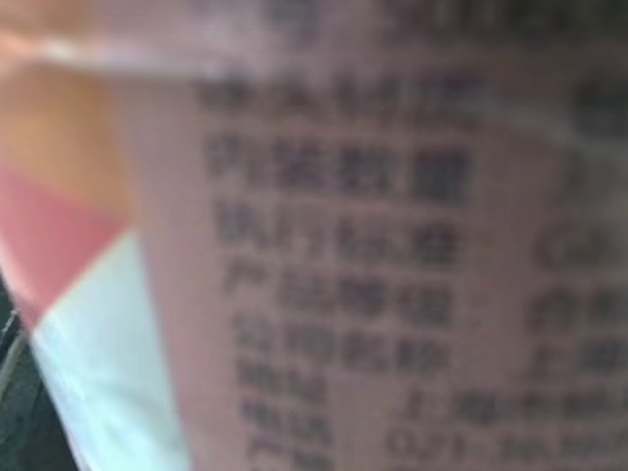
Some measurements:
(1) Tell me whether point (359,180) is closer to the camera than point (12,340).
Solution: Yes
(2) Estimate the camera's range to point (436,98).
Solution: Roughly 40 millimeters
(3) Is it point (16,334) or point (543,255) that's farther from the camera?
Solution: Point (16,334)
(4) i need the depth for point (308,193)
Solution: Roughly 43 millimeters
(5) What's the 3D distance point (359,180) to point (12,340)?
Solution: Roughly 43 millimeters
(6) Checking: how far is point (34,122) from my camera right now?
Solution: Roughly 47 millimeters
